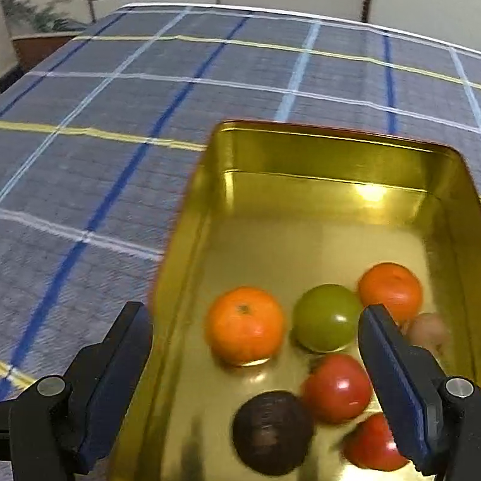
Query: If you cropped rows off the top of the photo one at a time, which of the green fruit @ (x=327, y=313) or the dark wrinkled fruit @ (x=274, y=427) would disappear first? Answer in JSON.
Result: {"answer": "the green fruit"}
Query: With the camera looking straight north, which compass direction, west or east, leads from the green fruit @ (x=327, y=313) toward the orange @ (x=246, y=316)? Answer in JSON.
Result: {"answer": "west"}
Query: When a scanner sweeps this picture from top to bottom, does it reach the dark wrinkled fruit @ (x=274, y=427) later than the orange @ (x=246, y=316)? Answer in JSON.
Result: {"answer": "yes"}
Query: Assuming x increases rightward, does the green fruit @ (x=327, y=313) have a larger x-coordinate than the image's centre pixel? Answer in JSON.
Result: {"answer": "yes"}
